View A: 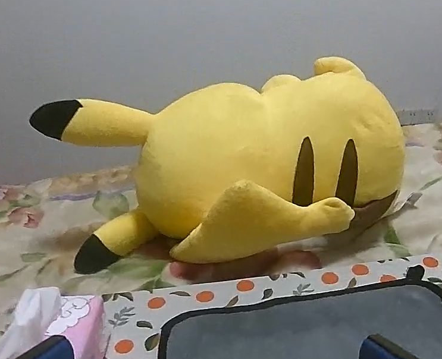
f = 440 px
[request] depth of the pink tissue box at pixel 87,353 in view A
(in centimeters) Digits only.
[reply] 36.0
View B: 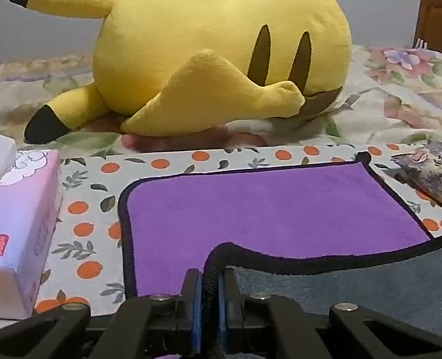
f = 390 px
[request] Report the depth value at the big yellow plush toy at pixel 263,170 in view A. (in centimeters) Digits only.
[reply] 56.9
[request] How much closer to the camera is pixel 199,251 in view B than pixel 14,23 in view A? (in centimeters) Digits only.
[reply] 113.9
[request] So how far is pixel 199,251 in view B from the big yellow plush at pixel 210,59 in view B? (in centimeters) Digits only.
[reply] 21.5
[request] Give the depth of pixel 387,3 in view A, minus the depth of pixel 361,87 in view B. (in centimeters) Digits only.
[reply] 78.6
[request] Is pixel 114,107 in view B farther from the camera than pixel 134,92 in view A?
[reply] no
